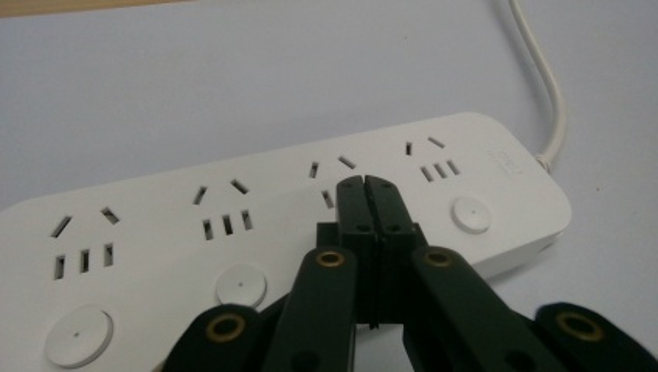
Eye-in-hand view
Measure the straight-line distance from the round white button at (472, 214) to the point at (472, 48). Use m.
Approx. 0.179 m.
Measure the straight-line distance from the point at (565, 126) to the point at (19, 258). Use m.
Approx. 0.238 m.
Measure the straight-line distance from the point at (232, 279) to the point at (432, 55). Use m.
Approx. 0.212 m.
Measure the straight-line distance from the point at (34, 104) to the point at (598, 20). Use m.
Approx. 0.428 m.
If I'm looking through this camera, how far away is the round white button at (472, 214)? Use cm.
Approx. 12.3 cm.
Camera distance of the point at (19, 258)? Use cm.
Approx. 9.8 cm.
